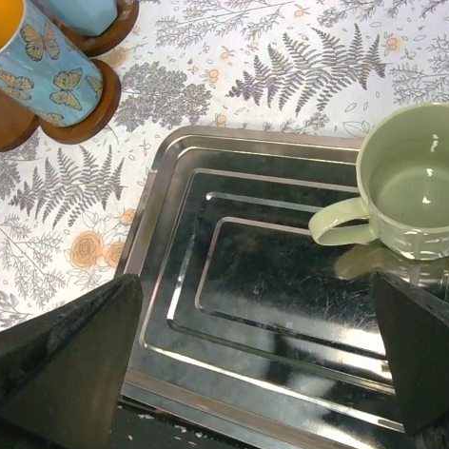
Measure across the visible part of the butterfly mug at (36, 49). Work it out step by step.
Physical size ≈ 7.9 cm
Opposite edges: (6, 93), (54, 26)
Apparent size = √((54 − 6)² + (93 − 26)²) = 82 px
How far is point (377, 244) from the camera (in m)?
0.332
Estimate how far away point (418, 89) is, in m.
0.362
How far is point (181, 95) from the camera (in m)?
0.444
